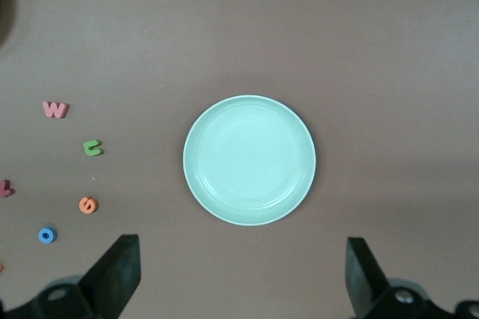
The green plate — how wide is it in reality? In m, please.
Answer: 0.200 m
Depth of the green plate from the viewer? In m, please.
Answer: 0.544 m
